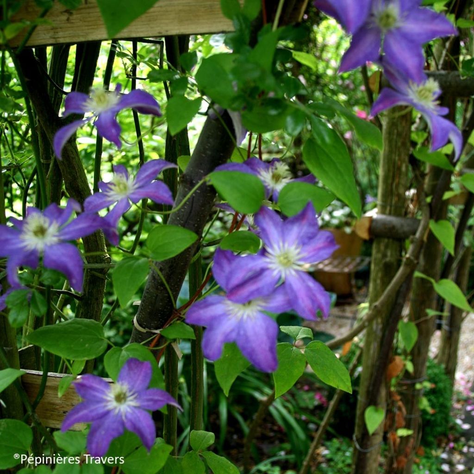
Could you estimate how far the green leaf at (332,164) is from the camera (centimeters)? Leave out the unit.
78.1
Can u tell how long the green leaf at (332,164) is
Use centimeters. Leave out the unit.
10.5
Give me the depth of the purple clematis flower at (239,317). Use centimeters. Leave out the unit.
73.5
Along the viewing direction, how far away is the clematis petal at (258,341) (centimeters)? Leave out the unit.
71.8
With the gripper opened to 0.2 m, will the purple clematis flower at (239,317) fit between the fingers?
Yes
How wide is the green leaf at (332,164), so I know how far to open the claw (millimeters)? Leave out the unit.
39
